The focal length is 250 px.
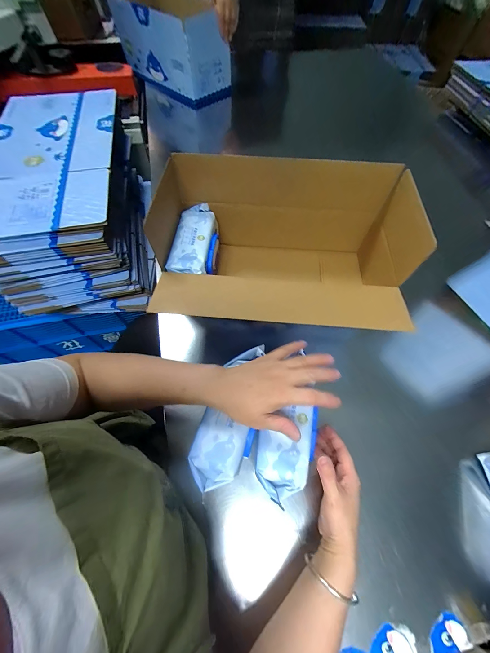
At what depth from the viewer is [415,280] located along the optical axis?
118.5cm

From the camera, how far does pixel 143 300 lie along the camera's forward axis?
0.806 metres

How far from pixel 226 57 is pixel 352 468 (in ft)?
4.415

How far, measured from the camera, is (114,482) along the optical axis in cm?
22.2

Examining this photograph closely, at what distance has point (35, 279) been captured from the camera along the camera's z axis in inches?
24.88

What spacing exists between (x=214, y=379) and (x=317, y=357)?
0.444 ft

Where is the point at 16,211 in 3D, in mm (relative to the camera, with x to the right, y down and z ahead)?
(-510, -257, 558)

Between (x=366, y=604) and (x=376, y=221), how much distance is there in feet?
2.087

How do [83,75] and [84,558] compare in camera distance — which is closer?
[84,558]

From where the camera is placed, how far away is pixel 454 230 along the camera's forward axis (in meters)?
1.035

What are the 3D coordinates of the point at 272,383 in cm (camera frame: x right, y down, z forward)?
(3.3, 6.9, 30.1)

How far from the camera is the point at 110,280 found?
26.80 inches

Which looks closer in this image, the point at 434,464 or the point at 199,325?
the point at 199,325

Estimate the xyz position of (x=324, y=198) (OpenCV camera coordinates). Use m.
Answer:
(0.164, -0.265, 0.515)

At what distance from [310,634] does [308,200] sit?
0.643 meters

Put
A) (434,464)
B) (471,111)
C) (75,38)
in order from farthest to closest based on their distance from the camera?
(75,38)
(471,111)
(434,464)

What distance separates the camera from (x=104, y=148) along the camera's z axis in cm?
65.9

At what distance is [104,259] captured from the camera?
24.07 inches

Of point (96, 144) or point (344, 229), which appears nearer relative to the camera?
point (344, 229)

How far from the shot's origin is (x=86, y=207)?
57.0 cm

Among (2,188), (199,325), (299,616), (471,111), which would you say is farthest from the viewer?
(471,111)

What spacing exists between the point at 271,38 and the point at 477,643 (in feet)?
9.529

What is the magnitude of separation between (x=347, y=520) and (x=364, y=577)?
16.8 cm
